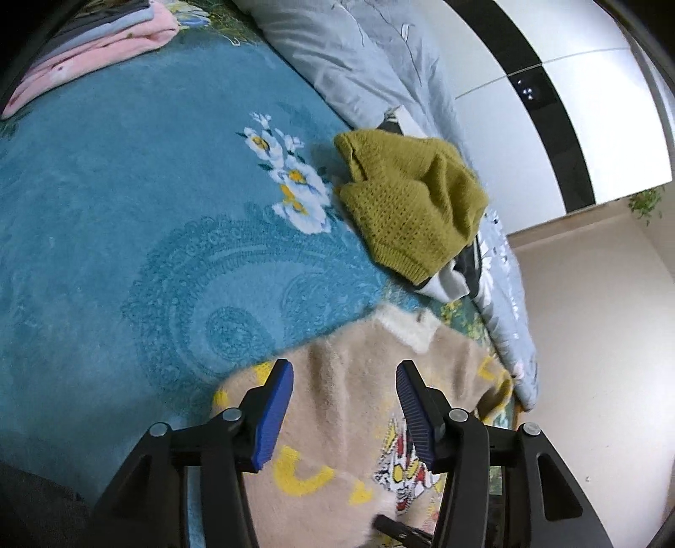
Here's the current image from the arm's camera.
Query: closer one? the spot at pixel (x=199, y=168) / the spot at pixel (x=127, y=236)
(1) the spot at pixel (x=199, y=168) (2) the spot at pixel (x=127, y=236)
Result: (2) the spot at pixel (x=127, y=236)
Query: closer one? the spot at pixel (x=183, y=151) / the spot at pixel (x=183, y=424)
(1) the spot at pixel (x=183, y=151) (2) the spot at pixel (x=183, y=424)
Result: (2) the spot at pixel (x=183, y=424)
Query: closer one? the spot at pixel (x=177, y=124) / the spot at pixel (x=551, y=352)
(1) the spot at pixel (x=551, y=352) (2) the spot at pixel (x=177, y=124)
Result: (2) the spot at pixel (x=177, y=124)
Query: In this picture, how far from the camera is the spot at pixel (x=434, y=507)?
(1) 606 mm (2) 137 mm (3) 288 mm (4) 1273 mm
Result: (3) 288 mm
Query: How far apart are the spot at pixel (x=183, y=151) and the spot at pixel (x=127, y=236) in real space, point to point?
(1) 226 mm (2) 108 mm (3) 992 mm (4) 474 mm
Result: (2) 108 mm
